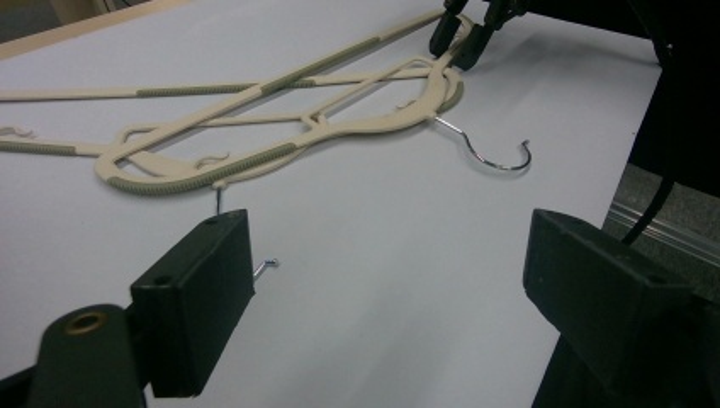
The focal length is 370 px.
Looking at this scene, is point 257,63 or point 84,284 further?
point 257,63

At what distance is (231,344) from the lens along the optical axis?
0.574 ft

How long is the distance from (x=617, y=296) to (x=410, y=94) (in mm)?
287

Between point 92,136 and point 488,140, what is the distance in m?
0.30

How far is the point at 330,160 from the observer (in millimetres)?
266

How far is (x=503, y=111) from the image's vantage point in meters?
0.32

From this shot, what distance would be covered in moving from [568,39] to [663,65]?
100 mm

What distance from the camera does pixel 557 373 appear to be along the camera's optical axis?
0.18 metres

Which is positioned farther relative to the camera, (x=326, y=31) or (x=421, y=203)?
(x=326, y=31)

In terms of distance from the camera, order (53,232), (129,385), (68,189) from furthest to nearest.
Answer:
1. (68,189)
2. (53,232)
3. (129,385)

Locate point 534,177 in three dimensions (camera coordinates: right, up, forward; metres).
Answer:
(0.126, 0.019, 0.268)

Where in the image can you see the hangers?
[281,153]

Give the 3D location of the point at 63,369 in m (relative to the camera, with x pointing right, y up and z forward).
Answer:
(-0.042, -0.024, 0.052)

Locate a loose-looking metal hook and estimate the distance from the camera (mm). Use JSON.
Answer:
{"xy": [515, 169], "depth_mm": 271}

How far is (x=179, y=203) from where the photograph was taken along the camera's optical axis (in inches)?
9.11

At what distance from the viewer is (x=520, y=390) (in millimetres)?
169

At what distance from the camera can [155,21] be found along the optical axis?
40.8 centimetres

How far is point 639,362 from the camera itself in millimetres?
67

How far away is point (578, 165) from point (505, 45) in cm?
19.8
